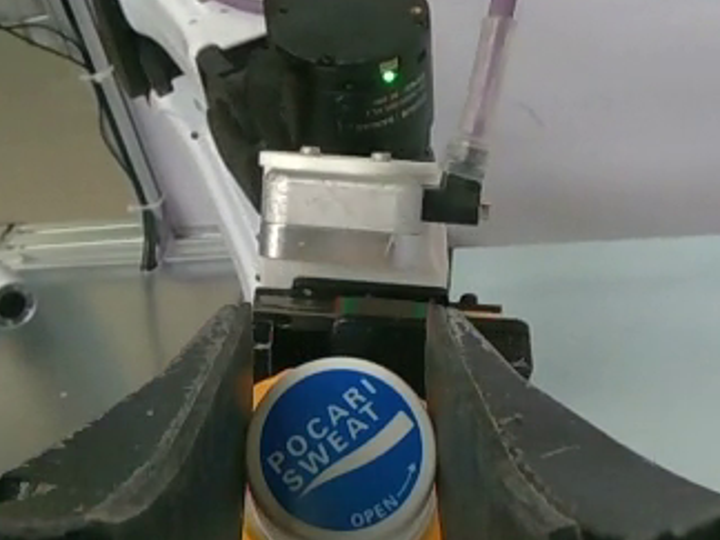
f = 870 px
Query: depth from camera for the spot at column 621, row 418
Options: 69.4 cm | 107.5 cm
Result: 69.4 cm
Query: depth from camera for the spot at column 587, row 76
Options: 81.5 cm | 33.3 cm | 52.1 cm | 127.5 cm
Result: 81.5 cm
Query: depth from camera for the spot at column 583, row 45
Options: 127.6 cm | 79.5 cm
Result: 79.5 cm
